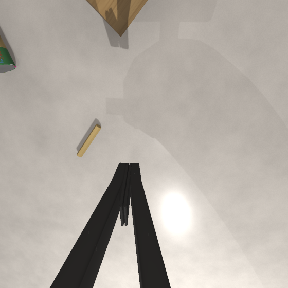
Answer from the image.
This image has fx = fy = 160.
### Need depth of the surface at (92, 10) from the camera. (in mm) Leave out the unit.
149

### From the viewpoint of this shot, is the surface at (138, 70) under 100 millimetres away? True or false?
false

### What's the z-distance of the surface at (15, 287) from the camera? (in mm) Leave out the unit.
333

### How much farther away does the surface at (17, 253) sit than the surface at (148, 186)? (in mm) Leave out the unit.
85

